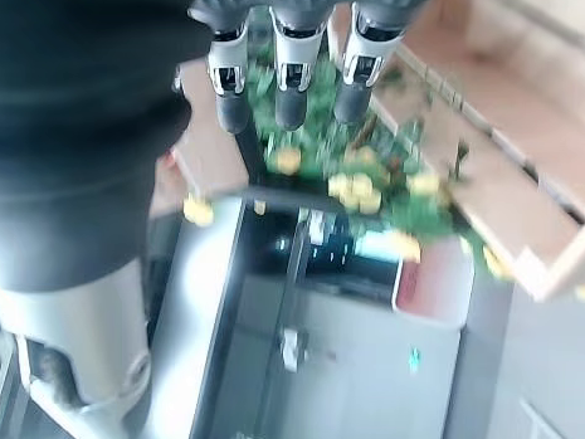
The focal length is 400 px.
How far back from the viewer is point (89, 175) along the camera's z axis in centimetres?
7.0

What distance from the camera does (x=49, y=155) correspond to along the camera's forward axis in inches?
2.56

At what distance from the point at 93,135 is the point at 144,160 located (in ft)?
0.038

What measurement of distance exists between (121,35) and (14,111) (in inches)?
0.84

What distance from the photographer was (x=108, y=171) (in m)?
0.072

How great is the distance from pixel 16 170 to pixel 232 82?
0.378 ft

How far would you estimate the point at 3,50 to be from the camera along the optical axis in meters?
0.054

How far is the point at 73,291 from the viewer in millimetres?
92

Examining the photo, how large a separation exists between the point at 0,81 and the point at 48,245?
37 millimetres

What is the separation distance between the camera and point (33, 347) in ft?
0.341

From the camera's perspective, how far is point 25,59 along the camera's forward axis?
5.5 centimetres

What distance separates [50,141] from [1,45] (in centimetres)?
1.6

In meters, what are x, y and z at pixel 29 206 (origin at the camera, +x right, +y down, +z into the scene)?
(-0.051, -0.002, 0.071)

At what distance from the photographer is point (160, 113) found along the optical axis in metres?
0.077

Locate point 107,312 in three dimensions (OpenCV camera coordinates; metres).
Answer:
(-0.055, 0.028, 0.113)

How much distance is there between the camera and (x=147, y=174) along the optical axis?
0.084 m

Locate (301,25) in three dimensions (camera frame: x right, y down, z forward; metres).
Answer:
(0.003, -0.069, 0.144)
